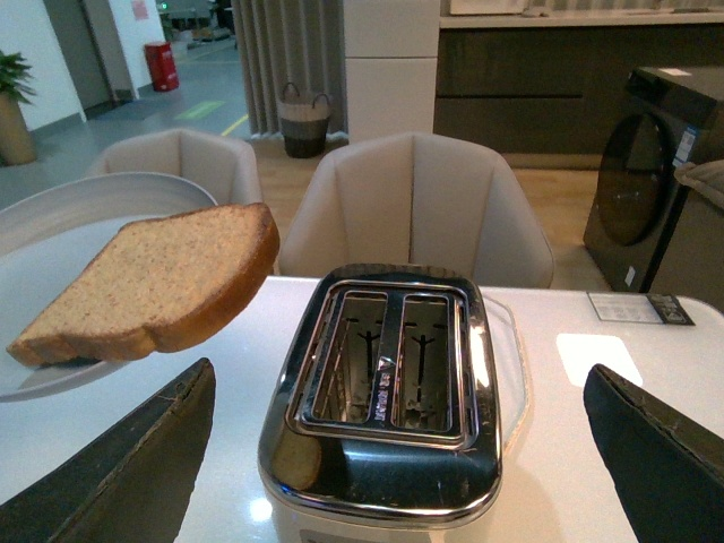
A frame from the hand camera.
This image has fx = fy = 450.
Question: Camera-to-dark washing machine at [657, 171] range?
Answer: 1.682 metres

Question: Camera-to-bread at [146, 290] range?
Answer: 0.238 metres

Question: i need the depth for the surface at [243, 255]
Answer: 0.233 metres

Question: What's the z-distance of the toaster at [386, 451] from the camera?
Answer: 0.269 metres

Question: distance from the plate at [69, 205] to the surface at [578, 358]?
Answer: 0.599 metres

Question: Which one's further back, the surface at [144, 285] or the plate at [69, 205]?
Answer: the plate at [69, 205]

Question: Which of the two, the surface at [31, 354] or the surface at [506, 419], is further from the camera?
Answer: the surface at [506, 419]

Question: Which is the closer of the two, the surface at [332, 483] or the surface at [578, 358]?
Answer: the surface at [332, 483]

